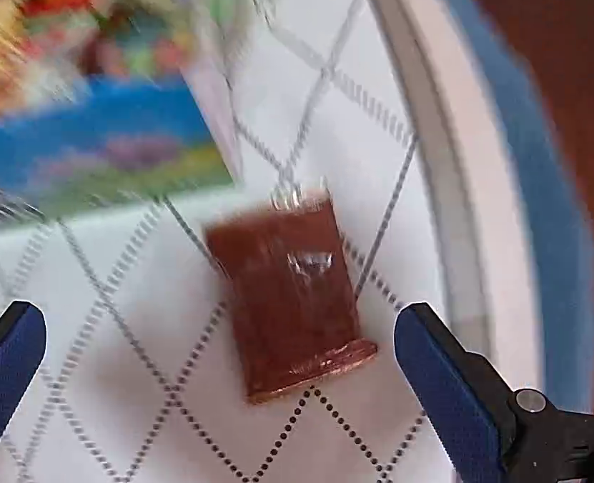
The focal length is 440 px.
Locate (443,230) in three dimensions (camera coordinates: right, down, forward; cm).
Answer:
(7.0, -0.4, 20.2)

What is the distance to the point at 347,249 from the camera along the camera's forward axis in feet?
0.692

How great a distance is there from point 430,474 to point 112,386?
16.9cm

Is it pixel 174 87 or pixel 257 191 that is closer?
pixel 174 87

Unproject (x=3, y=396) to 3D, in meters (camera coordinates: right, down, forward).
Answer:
(-0.060, 0.036, 0.076)

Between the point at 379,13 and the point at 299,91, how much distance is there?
70 mm

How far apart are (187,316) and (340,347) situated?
0.250 ft

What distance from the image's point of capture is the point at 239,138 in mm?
231

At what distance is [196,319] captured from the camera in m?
0.213

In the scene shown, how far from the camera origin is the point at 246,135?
0.230 metres

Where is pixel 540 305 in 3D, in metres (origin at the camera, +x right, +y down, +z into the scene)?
(0.127, 0.036, 0.202)

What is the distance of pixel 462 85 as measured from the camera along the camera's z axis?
0.209 meters

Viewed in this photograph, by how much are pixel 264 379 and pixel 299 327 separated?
30 millimetres

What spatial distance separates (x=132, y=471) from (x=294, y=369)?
105 millimetres

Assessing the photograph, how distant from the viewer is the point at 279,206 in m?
0.220

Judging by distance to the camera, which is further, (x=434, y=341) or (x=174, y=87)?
(x=174, y=87)

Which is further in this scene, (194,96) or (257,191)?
(257,191)

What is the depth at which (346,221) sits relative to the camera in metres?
0.213

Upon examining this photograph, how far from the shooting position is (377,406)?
20.0 centimetres

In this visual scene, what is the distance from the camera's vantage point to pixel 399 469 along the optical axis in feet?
0.641

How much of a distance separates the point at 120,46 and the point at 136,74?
2.6 cm

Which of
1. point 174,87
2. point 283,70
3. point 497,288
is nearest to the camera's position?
point 174,87

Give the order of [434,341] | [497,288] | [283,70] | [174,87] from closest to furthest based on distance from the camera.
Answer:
[434,341] → [174,87] → [497,288] → [283,70]
